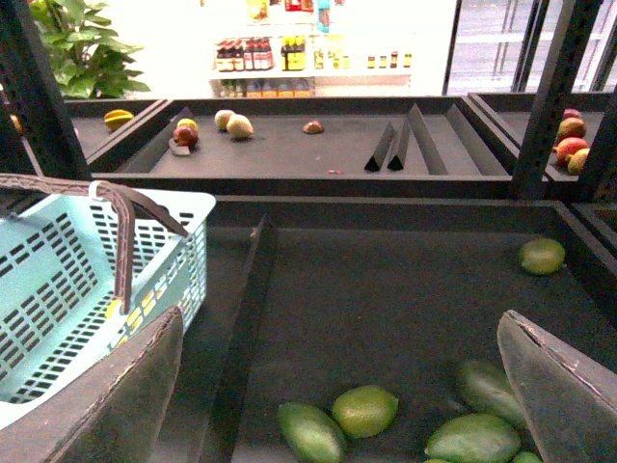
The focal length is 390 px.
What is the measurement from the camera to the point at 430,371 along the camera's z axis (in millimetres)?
549

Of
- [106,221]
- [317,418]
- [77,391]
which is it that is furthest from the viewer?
[106,221]

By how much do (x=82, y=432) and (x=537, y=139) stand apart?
2.915ft

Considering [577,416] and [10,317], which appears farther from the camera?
[10,317]

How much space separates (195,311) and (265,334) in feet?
0.406

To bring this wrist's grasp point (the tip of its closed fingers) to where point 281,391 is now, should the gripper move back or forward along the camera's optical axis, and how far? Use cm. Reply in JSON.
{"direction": "forward", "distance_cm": 43.4}

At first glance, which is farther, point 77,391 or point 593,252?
point 593,252

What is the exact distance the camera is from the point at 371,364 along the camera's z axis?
567 mm

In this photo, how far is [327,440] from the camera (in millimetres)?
430

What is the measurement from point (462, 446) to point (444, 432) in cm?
2.2

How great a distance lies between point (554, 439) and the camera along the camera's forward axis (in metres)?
0.080

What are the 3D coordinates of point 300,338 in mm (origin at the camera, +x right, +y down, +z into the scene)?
(-14, 163, 616)

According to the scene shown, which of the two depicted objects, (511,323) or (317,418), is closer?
(511,323)

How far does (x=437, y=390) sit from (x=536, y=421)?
1.586 feet

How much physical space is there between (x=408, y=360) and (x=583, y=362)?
0.527m

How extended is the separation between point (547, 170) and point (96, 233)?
3.105ft

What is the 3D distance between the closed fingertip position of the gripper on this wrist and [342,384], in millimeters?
480

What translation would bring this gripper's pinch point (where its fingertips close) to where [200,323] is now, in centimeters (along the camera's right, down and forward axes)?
(-19.0, 12.4, 54.3)

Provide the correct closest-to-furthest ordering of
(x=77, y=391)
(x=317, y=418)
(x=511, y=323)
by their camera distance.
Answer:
(x=77, y=391)
(x=511, y=323)
(x=317, y=418)

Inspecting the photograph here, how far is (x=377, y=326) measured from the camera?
0.632 metres

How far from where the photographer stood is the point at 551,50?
0.679 meters

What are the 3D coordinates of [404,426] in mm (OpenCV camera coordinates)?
(120, 239, 478)

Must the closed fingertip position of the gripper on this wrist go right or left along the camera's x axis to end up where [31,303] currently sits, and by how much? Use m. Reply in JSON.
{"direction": "left", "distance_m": 0.433}

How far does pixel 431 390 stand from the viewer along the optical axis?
0.521 m

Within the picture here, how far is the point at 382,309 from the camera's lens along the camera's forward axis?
0.666m

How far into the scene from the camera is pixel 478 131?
1.167 metres

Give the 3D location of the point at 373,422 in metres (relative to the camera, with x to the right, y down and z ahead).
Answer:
(0.077, 0.221, 0.454)
